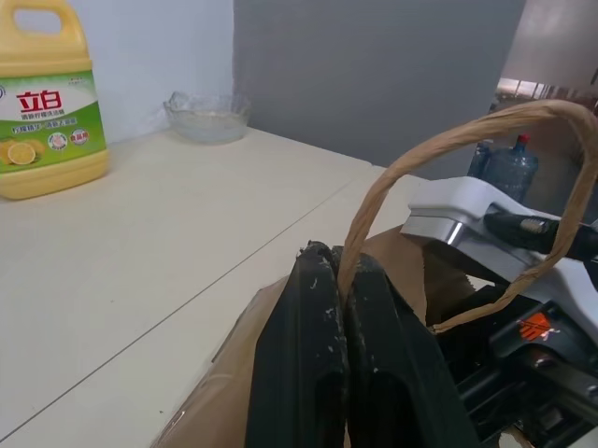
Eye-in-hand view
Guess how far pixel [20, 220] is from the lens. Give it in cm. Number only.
41.7
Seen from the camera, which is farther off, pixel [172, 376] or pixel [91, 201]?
pixel [91, 201]
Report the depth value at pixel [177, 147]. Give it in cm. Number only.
66.3
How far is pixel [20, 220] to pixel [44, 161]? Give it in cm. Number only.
8.4
